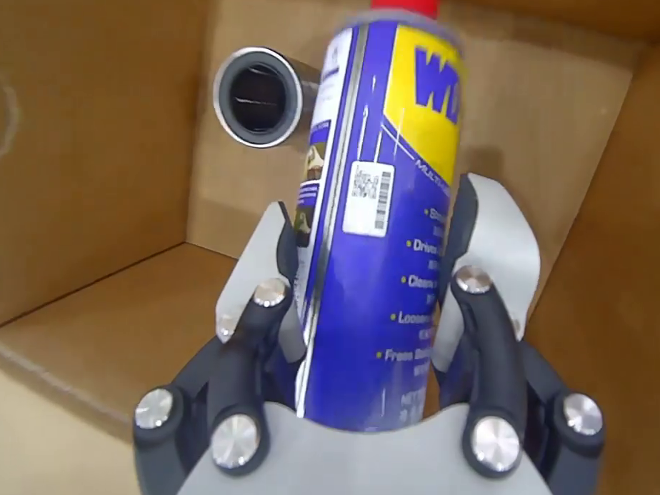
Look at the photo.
- How far should the jaws open to grab the metal cup at column 259, row 93 in mm? No need to be exact.
- 48mm
